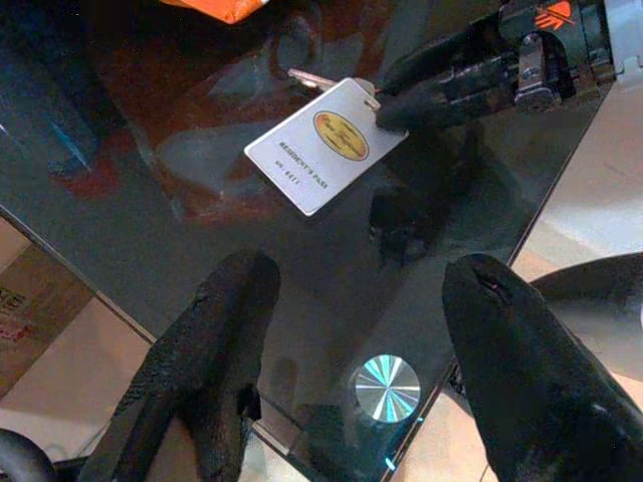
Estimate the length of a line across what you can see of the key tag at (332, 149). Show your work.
True size ≈ 5.5 cm
Edges: (300, 109), (356, 178)
Apparent size = √((356 − 300)² + (178 − 109)²) = 89 px
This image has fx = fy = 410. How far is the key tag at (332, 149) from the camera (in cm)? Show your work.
Distance from the camera = focal length × true size / apparent size = 410 × 5.5 / 89 = 25.3 cm
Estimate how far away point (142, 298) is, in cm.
20.6
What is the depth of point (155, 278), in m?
0.210
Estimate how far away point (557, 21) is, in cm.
16.3
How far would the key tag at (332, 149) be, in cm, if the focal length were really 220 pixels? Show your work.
Distance from the camera = focal length × true size / apparent size = 220 × 5.5 / 89 = 13.6 cm
